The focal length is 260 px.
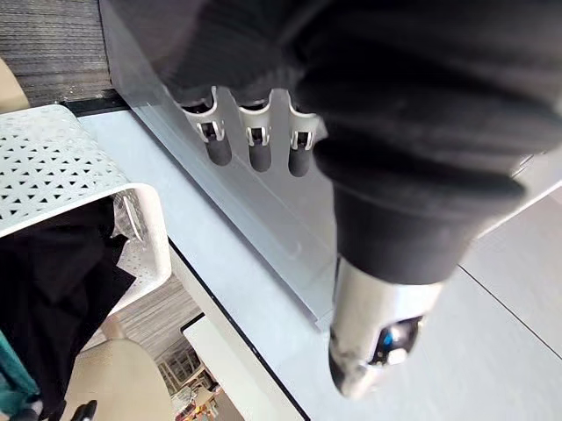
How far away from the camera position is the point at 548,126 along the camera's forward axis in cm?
4.5

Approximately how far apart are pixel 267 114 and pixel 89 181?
243 millimetres

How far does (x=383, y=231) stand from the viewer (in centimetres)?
6.2

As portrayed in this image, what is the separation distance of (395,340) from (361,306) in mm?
15

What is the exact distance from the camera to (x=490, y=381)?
1.840 feet

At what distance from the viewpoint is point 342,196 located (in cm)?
6.5

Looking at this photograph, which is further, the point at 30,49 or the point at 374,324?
the point at 30,49

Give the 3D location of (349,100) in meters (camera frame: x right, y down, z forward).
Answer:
(0.011, -0.022, 0.049)

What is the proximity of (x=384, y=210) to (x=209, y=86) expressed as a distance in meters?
0.064

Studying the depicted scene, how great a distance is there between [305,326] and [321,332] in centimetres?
3.5

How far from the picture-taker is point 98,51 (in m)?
0.618

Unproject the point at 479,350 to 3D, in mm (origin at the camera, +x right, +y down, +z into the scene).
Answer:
(436, 303, 598)

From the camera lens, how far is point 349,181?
0.061 m

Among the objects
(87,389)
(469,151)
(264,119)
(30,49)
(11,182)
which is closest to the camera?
(469,151)

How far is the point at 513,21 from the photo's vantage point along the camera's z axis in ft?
0.111

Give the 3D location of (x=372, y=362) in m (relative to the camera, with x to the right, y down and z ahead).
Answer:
(0.025, 0.043, 0.079)

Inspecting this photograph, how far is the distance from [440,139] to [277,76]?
40 millimetres

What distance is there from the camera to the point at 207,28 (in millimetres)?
53

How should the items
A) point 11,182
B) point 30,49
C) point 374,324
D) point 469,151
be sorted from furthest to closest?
point 30,49
point 11,182
point 374,324
point 469,151

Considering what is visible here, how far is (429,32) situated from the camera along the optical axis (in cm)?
3.7

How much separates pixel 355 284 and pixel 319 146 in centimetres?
3.7

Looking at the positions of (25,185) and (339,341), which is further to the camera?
(25,185)
